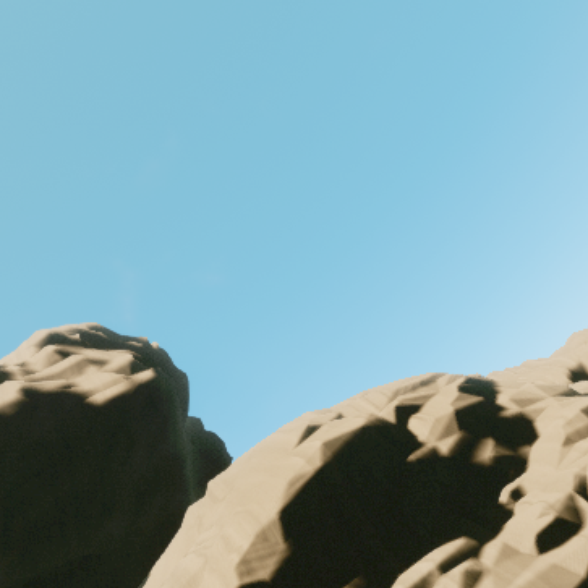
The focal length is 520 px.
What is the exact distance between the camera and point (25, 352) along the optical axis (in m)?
37.7

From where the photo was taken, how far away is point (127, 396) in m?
31.3

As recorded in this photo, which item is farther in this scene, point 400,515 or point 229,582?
point 400,515

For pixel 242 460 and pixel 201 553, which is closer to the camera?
pixel 201 553

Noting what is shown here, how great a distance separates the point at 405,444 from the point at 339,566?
189 inches

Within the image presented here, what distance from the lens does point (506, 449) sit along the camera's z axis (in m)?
15.6

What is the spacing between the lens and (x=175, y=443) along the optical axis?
33.8 meters

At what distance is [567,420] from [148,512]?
22785mm

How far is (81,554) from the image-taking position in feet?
82.6

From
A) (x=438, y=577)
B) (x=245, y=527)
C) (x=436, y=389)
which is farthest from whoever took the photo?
(x=436, y=389)

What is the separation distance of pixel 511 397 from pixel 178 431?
2364cm

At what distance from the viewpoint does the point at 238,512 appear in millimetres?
13318

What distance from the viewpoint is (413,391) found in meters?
18.2

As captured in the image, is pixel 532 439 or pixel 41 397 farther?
pixel 41 397

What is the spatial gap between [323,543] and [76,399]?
22870 millimetres

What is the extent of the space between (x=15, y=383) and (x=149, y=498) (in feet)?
31.7

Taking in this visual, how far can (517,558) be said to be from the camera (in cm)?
1173

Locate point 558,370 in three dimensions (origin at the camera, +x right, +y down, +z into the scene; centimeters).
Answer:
(1799, 531, 3368)

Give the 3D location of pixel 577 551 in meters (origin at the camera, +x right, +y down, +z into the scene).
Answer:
(6.66, 6.08, 11.47)

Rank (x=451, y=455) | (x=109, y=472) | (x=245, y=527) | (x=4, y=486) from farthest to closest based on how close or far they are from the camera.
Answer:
(x=109, y=472) → (x=4, y=486) → (x=451, y=455) → (x=245, y=527)

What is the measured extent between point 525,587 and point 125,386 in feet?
85.5

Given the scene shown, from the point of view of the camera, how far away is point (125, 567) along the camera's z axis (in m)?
25.9

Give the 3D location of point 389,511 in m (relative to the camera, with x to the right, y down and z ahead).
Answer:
(2.57, 5.80, 13.38)
